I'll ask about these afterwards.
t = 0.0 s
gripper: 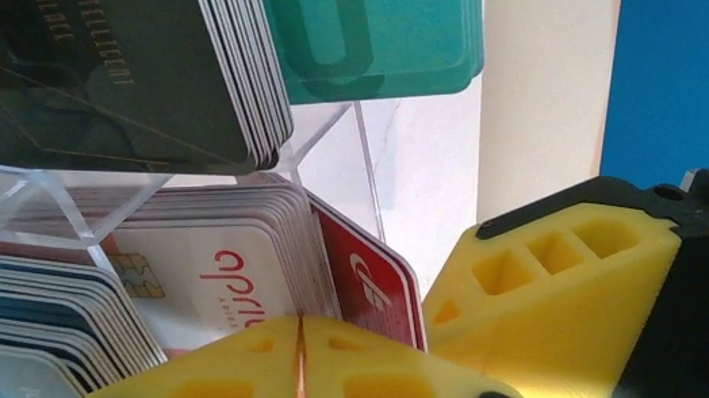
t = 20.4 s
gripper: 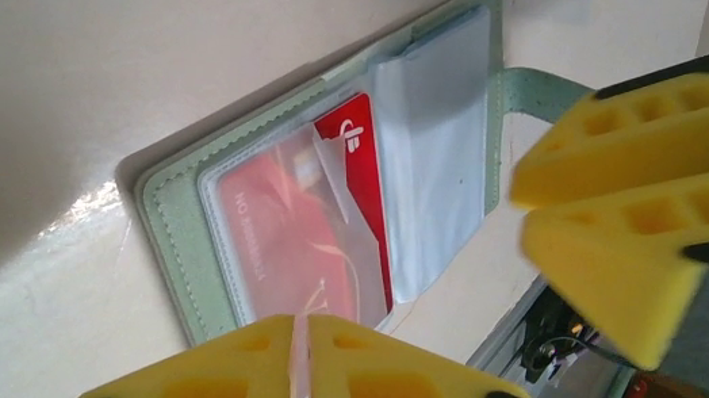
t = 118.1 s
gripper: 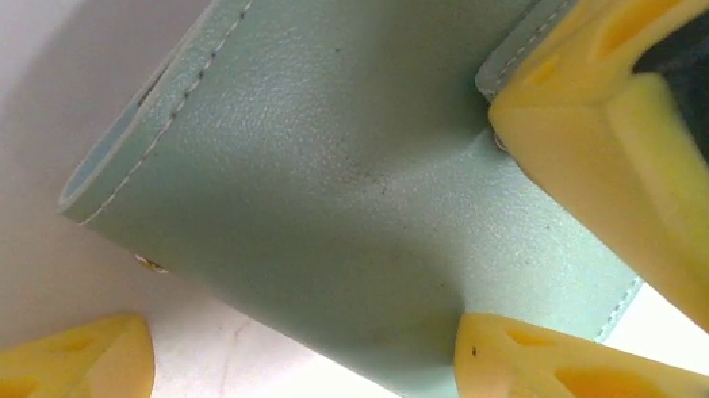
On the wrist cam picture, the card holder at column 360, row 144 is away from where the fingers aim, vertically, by 0.038 meters up.
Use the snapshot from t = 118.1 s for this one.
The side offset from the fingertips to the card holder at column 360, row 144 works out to 0.008 meters to the right.
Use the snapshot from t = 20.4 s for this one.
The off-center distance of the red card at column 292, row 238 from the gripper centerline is 0.002 meters to the left.
